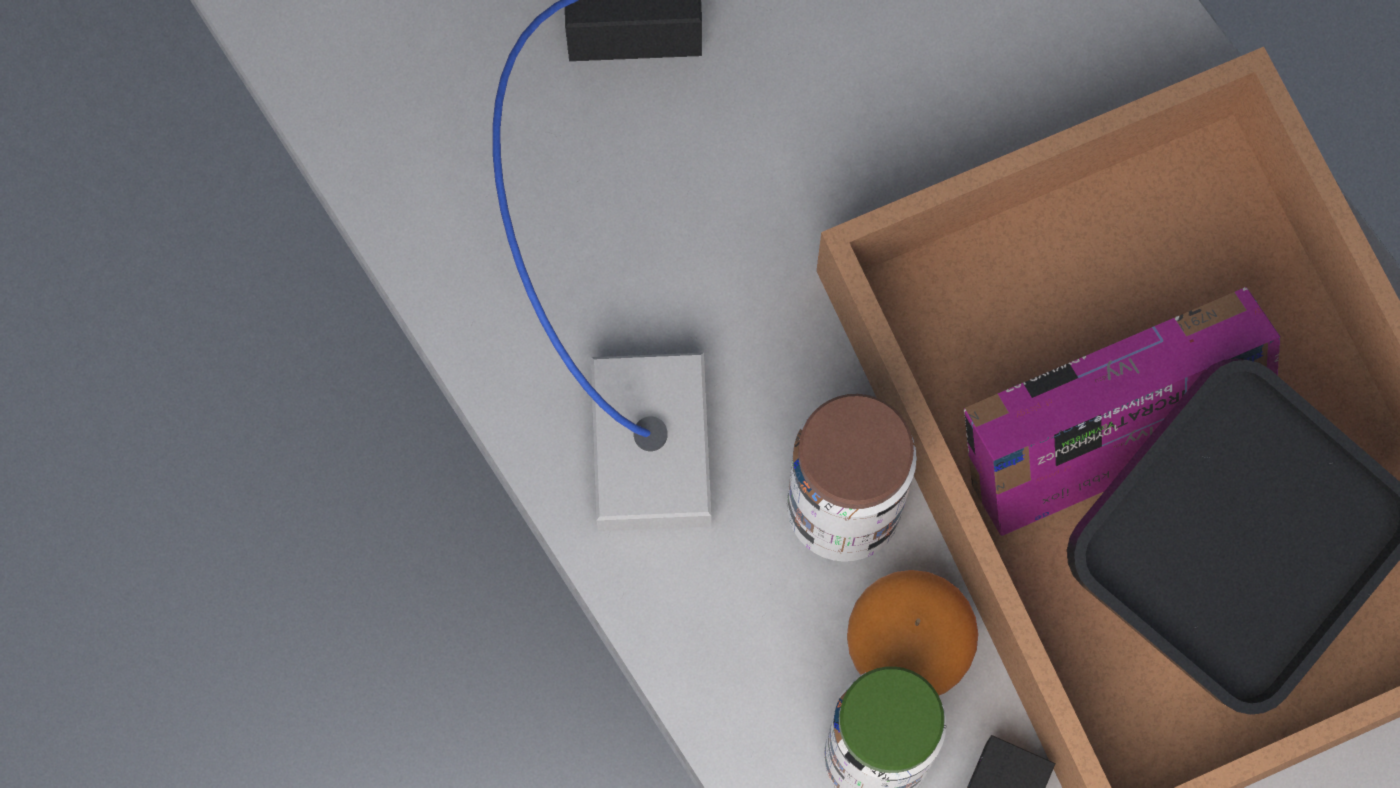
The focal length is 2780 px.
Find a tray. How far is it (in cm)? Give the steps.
Position in the image: (1241, 536)
Edge pixels: (1152, 645), (1334, 426)
Apparent size = sqrt((1334 - 1152)^2 + (645 - 426)^2) = 285 px
Real size ≈ 16.5 cm
Distance from the camera = focal length * real size / apparent size = 2780 * 16.5 / 285 = 160.9 cm
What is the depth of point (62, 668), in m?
2.437
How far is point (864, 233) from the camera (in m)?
1.684
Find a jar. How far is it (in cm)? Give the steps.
Position in the image: (850, 477)
Edge pixels: (792, 460), (907, 494)
Apparent size = sqrt((907 - 792)^2 + (494 - 460)^2) = 120 px
Real size ≈ 6.9 cm
Distance from the camera = focal length * real size / apparent size = 2780 * 6.9 / 120 = 159.8 cm
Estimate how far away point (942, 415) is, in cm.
172.8
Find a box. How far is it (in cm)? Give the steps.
Position in the image: (1100, 409)
Edge pixels: (971, 477), (1279, 342)
Apparent size = sqrt((1279 - 971)^2 + (477 - 342)^2) = 336 px
Real size ≈ 19.9 cm
Distance from the camera = focal length * real size / apparent size = 2780 * 19.9 / 336 = 164.6 cm
